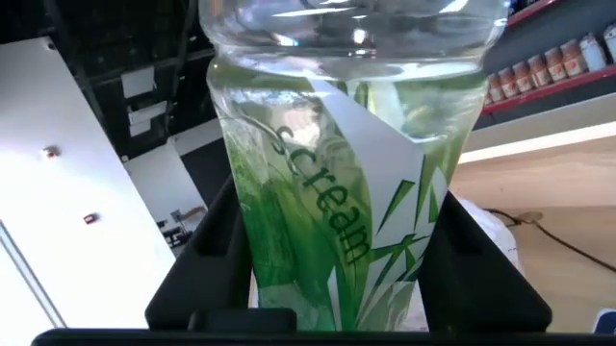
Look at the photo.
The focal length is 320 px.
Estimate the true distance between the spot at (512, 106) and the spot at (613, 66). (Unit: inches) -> roughly 18.1 in
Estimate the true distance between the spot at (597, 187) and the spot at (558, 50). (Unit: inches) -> roughly 61.3 in
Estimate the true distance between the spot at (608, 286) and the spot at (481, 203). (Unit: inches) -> roughly 12.8 in
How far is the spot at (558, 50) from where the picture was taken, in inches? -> About 63.2 in from the camera.
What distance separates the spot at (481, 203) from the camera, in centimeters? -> Roughly 67.4 cm from the viewpoint.
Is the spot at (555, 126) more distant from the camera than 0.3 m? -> Yes.
